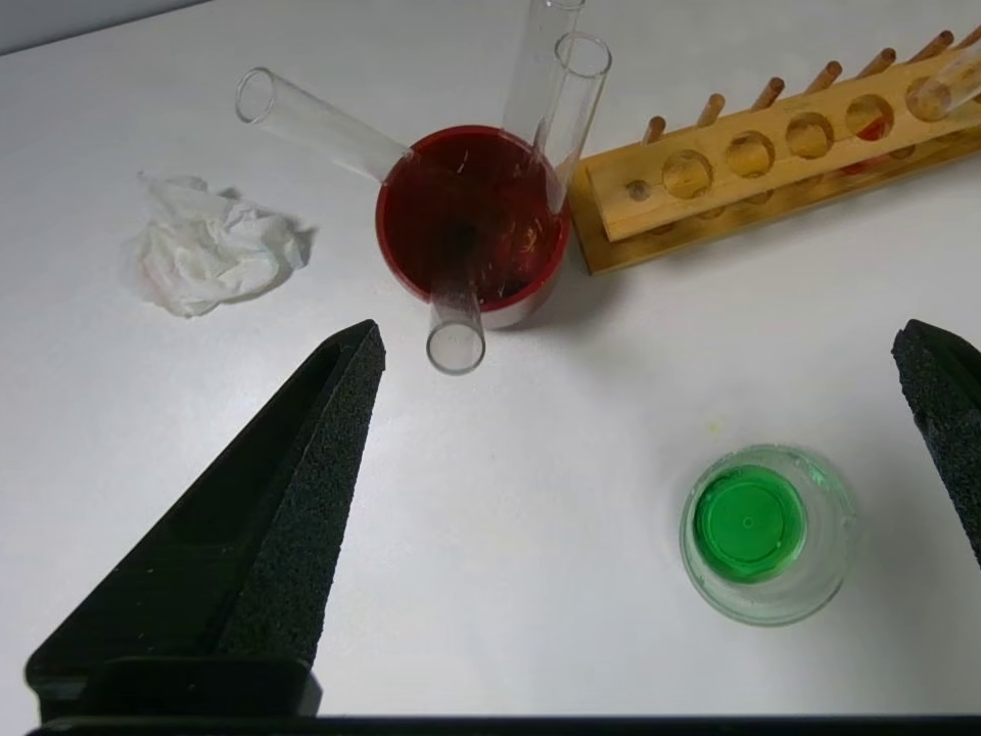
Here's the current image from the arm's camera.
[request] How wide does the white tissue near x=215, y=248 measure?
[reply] 88 millimeters.
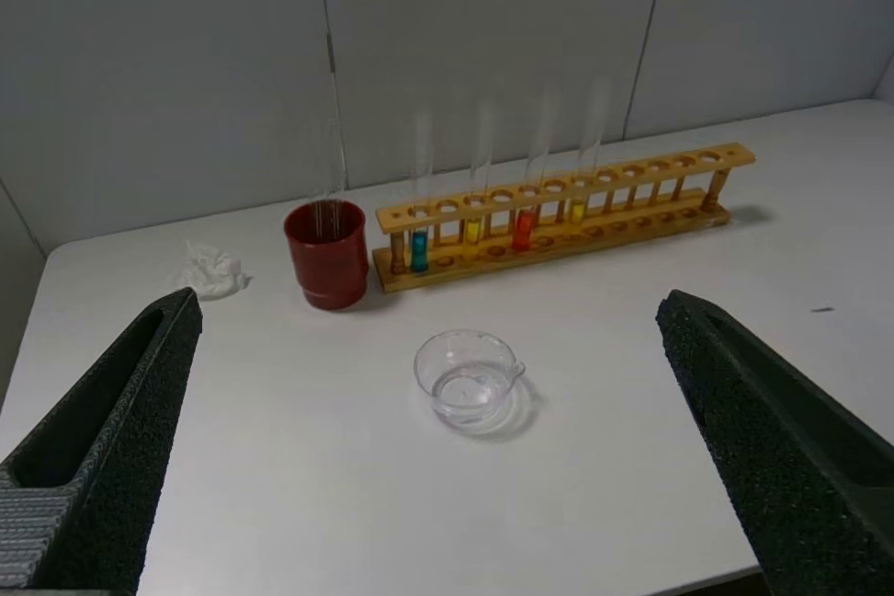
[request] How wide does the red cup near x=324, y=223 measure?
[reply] 73 millimeters.
